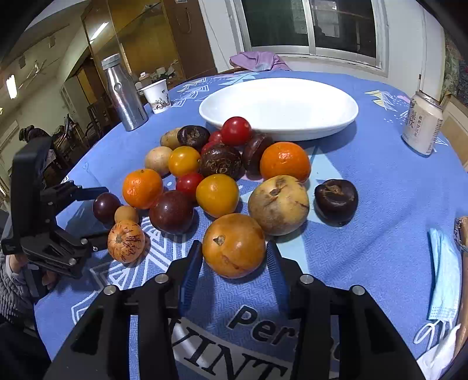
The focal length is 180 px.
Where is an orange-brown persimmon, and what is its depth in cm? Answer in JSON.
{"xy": [234, 244], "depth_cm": 10.4}
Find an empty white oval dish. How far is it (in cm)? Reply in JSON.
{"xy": [278, 105], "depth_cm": 28.6}
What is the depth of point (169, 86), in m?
1.017
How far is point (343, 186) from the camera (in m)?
0.131
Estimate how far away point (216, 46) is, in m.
1.094
